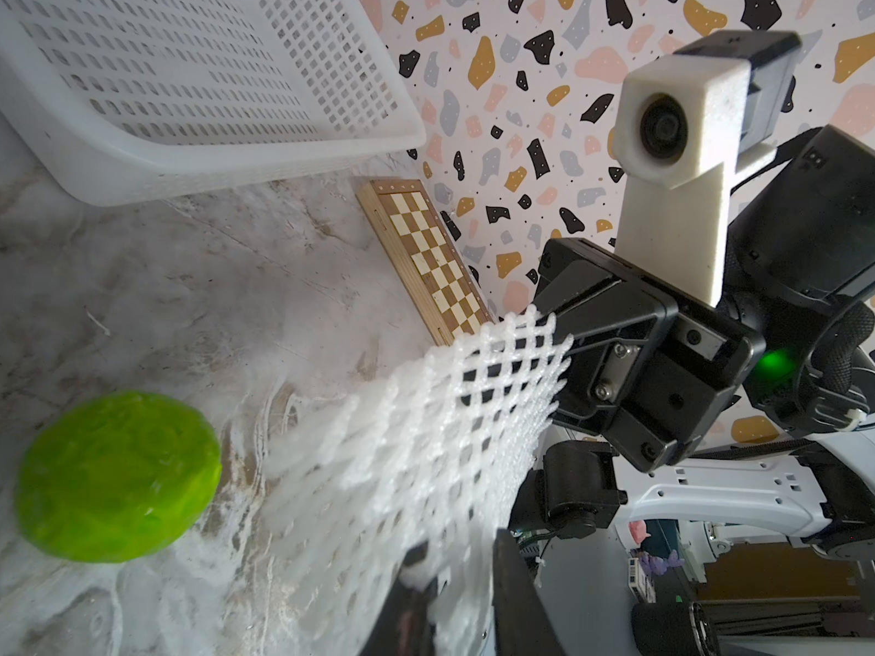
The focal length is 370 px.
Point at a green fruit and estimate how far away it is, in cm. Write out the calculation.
Pixel: (119, 473)
Edges: (94, 399), (139, 556)
Size in the image = √((139 − 94)² + (556 − 399)²) = 163 px
Physical size ≈ 7.1 cm
Distance = focal length × physical size ÷ size in the image = 370 × 7.1 ÷ 163 = 16.1 cm
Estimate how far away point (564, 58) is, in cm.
53.5
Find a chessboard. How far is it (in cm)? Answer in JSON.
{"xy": [394, 200], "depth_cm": 46.1}
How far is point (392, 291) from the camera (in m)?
0.444
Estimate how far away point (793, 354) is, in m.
0.199
